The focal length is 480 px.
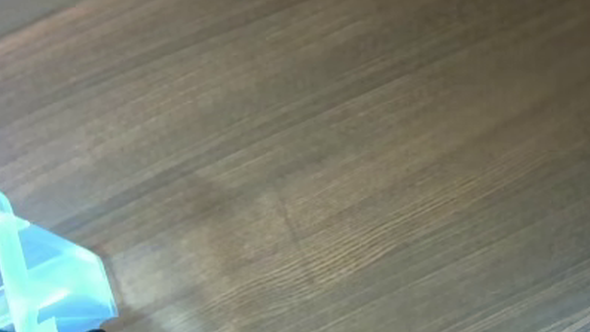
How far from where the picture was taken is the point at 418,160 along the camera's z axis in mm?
415

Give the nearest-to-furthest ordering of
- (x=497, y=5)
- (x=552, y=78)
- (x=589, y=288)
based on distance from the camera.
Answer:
(x=589, y=288) → (x=552, y=78) → (x=497, y=5)

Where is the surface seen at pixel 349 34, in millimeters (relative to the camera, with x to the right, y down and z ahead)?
(54, -126, 466)

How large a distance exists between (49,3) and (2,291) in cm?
28.4

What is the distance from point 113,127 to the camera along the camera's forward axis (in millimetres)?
478

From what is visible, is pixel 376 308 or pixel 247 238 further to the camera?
pixel 247 238

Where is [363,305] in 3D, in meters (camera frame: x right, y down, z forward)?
(0.056, 0.114, 0.385)

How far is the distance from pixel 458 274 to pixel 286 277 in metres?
0.142

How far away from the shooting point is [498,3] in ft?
1.475

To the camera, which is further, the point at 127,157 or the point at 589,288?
the point at 127,157

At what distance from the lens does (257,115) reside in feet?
1.496

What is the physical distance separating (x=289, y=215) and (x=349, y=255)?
63mm

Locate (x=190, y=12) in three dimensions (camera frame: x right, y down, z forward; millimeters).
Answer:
(-102, -154, 505)

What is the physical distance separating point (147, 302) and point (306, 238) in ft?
0.468

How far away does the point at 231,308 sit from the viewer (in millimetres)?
404

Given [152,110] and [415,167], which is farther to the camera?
[152,110]

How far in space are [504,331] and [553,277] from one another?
6.0 centimetres

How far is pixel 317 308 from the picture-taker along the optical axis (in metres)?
0.391

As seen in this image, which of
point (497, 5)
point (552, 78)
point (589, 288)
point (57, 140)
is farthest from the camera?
point (57, 140)

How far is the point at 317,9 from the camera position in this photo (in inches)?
18.95

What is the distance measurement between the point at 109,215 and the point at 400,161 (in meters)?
0.262

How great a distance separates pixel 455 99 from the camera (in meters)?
0.426

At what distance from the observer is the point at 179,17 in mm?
506
